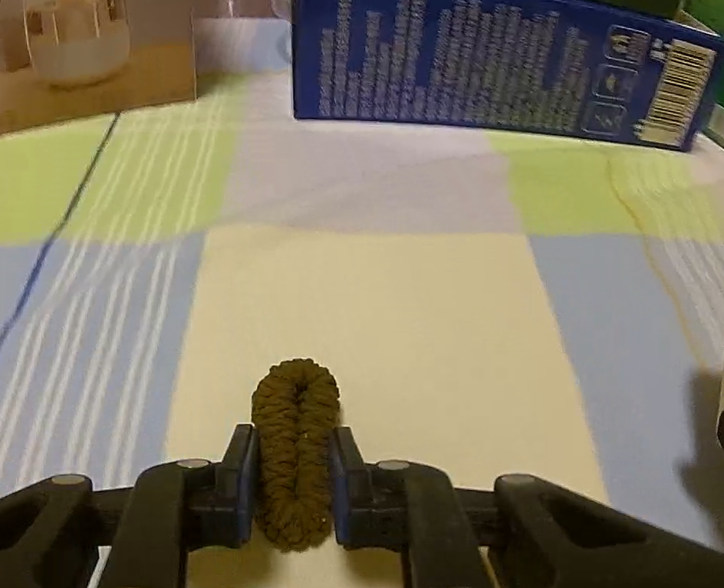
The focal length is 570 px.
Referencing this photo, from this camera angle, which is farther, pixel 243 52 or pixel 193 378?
pixel 243 52

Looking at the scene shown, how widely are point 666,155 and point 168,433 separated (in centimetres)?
33.8

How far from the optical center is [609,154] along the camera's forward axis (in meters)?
0.315

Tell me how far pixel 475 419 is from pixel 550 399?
0.030 metres

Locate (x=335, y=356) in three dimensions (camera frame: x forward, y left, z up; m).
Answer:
(0.192, 0.009, -0.021)

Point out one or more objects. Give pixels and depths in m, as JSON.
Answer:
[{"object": "checked tablecloth", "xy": [357, 306], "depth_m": 0.209}]

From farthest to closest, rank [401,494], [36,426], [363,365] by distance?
[363,365] > [36,426] > [401,494]

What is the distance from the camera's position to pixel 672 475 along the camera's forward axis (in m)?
0.171

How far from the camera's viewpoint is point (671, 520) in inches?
6.24

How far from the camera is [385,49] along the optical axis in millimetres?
274

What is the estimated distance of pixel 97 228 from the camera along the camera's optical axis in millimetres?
222

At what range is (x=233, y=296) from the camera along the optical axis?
20.5 centimetres

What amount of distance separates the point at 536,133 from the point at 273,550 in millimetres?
276

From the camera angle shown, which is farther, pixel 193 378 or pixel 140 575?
pixel 193 378

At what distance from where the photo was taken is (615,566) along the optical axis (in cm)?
6.5

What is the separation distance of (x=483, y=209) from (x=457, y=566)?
0.209 m

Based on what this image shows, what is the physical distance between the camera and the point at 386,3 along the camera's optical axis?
0.257 metres

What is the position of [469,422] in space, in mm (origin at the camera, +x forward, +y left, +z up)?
(180, -35, -41)
